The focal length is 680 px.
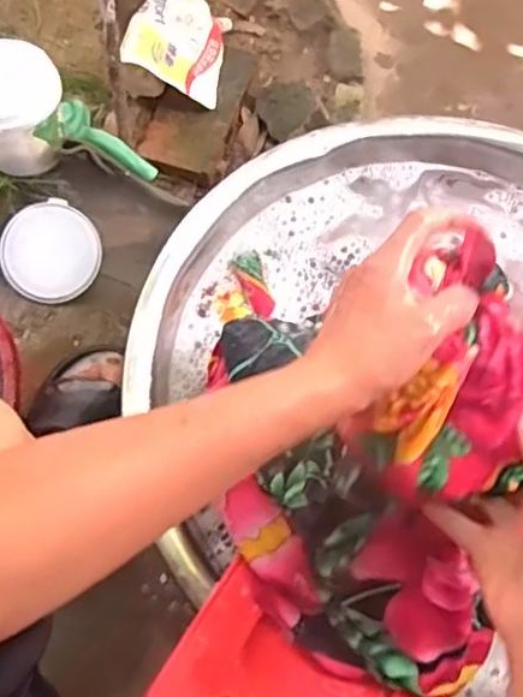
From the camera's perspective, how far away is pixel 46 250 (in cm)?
86.6

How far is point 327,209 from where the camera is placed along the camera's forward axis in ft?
2.606

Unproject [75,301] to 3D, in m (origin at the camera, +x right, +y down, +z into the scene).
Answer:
(-0.237, -0.065, 0.892)

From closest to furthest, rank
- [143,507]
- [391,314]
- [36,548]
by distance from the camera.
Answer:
[36,548] → [143,507] → [391,314]

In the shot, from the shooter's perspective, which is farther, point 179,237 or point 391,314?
point 179,237

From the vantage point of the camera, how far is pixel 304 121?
893mm

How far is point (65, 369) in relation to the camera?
82.9 cm

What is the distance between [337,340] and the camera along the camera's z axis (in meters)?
0.380

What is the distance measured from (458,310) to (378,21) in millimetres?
850

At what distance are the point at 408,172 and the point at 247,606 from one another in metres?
0.525

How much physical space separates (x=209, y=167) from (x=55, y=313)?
278 mm

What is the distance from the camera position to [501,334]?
0.410 metres

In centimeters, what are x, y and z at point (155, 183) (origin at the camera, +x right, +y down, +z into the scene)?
(-14.4, -22.9, 92.5)

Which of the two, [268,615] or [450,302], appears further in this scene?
[268,615]

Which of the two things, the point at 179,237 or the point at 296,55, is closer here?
the point at 179,237

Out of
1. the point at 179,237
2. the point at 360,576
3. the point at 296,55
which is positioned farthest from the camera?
the point at 296,55

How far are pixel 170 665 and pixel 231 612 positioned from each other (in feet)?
0.187

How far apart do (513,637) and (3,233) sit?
73.2 cm

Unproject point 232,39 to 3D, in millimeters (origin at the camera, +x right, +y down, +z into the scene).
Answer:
(-45, -479, 1006)

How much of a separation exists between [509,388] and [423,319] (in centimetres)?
8.3

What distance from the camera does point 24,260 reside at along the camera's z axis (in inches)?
34.26

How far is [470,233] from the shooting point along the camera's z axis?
15.78 inches

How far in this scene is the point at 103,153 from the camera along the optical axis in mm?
856
